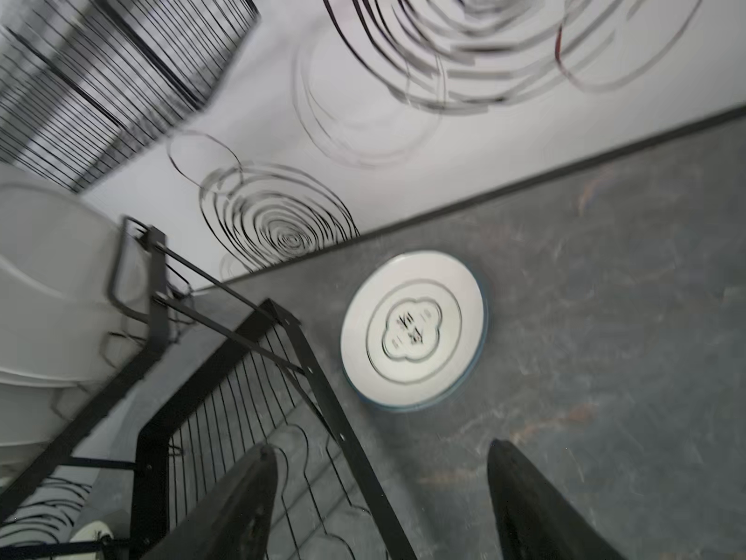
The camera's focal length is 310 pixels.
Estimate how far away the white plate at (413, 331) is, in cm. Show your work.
Actual size ≈ 19.2 cm
Opposite edges: (377, 404), (450, 257)
Size in the image = √((450 − 377)² + (404 − 257)²) = 164 px
Depth = focal length × actual size ÷ size in the image = 310 × 19.2 ÷ 164 = 36.3 cm
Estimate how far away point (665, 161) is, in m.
0.349
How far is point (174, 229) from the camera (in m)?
0.669
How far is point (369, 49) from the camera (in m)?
0.359
